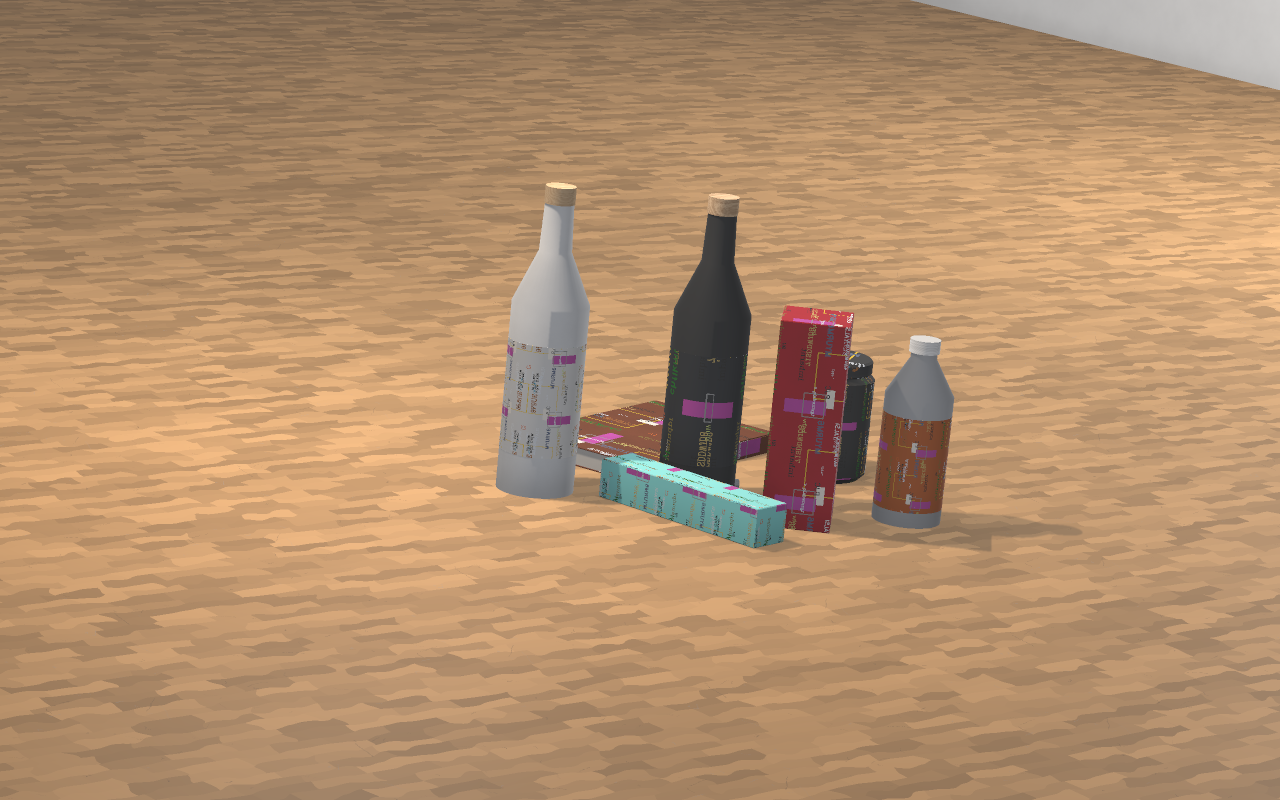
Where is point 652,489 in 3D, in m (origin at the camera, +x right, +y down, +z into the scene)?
(0.012, 0.086, 3.717)

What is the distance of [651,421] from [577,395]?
0.274 metres

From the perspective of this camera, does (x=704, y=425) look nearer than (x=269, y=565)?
No

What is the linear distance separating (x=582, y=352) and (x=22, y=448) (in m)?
0.550

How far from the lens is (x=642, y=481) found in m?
3.725

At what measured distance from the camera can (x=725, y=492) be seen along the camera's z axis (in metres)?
3.676

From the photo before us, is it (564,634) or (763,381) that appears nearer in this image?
(564,634)

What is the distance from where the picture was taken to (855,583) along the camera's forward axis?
3.555 metres

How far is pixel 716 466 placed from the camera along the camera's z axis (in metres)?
3.758

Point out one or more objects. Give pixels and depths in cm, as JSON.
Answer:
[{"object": "box", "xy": [808, 414], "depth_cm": 368.8}]

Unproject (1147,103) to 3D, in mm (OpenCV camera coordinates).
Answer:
(859, -502, 6549)

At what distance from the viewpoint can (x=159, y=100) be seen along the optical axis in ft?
18.670

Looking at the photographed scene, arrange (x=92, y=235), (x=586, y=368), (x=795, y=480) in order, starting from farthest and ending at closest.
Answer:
1. (x=92, y=235)
2. (x=586, y=368)
3. (x=795, y=480)

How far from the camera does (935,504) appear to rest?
3.764 m

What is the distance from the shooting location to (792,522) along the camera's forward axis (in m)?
3.713

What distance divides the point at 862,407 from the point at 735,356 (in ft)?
0.666

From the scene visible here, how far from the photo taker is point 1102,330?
4733 millimetres

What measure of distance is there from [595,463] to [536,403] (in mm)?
164
